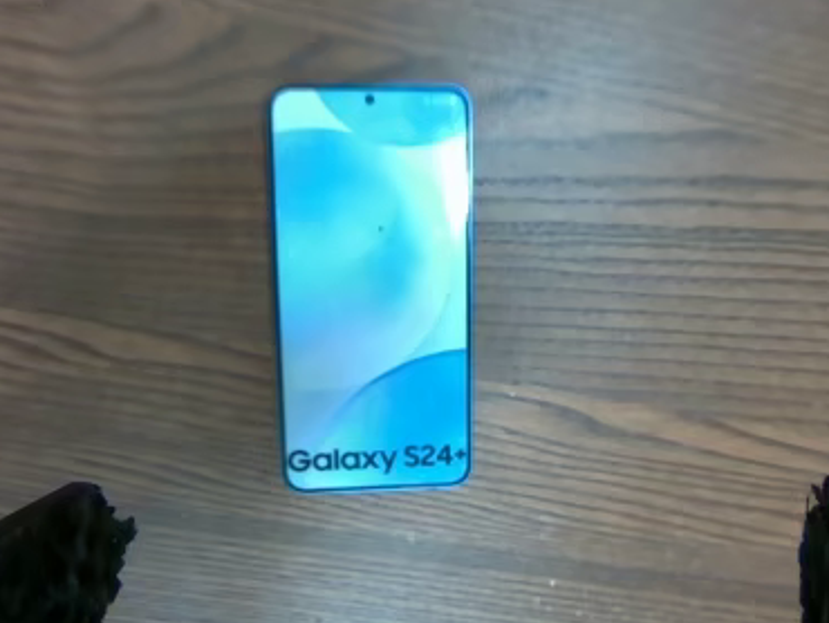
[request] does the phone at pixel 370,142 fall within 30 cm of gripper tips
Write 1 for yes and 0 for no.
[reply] 1
